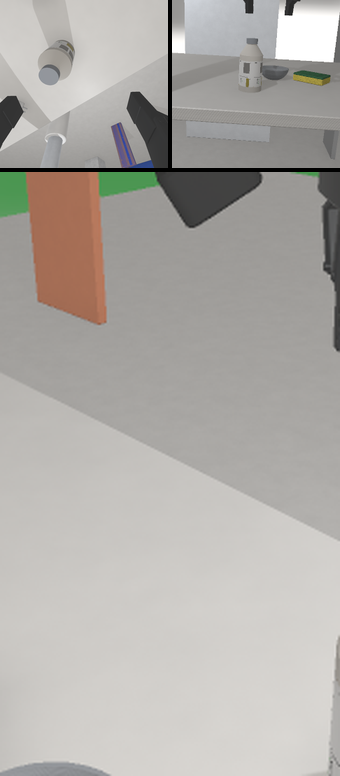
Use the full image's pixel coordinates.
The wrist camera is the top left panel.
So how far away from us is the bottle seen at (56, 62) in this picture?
0.172 metres
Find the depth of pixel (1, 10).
0.231 metres
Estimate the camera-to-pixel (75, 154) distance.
2.240 metres
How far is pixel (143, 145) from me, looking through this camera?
2.088 metres
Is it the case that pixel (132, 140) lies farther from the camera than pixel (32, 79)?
Yes
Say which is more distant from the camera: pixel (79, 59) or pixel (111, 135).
Pixel (111, 135)
